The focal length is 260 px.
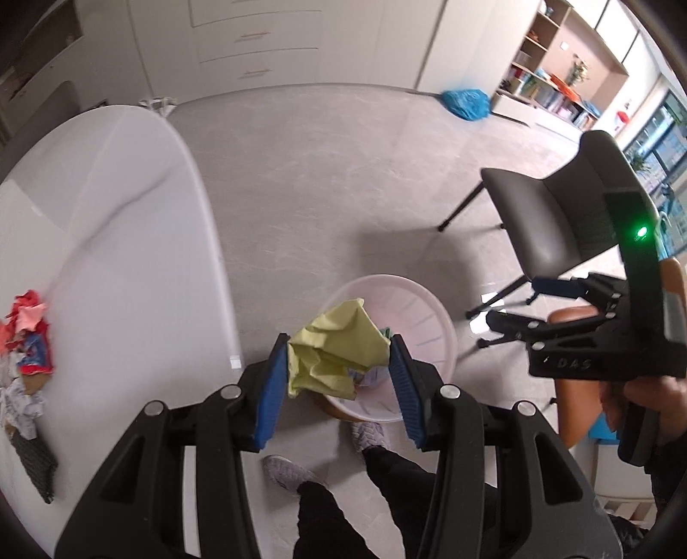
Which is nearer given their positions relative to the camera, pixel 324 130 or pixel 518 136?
pixel 324 130

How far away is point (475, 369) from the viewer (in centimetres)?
95.0

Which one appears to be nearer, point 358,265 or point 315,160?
point 358,265

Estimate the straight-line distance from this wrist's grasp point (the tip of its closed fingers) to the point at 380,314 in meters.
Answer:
0.456

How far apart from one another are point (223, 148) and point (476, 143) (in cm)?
167.7

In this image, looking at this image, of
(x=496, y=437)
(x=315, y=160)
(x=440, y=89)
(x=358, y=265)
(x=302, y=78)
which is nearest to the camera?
(x=496, y=437)

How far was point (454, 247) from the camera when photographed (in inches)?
45.42

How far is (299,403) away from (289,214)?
758 millimetres

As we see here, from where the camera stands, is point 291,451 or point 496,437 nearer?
point 496,437

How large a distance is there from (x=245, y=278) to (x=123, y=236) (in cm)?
78.1

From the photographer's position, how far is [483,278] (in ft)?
3.658

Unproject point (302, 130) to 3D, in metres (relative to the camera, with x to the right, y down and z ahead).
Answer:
(-0.213, -0.854, 1.336)

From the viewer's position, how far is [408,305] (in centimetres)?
51.7

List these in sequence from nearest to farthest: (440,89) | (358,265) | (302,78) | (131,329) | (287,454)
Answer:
1. (131,329)
2. (287,454)
3. (358,265)
4. (302,78)
5. (440,89)

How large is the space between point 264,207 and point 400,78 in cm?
150.6

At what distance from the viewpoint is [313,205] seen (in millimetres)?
1136

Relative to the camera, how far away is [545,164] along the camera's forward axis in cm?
169.6

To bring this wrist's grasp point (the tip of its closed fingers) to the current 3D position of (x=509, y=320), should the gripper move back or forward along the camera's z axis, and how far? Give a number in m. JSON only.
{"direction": "forward", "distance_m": 0.028}

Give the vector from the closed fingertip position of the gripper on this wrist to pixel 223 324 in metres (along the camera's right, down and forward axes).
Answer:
(-0.088, -0.001, 0.057)

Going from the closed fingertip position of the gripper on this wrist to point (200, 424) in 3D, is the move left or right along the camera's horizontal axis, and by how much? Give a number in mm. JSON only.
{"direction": "left", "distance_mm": 39}

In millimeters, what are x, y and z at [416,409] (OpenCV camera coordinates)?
(25, 41, 75)

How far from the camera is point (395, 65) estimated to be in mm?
1426

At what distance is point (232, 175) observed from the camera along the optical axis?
3.791ft

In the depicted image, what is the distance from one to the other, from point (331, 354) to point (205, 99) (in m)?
2.100

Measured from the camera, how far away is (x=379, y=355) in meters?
0.115

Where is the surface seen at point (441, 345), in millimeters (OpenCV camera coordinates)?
(191, 121, 461)

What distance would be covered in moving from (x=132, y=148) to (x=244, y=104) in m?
1.554
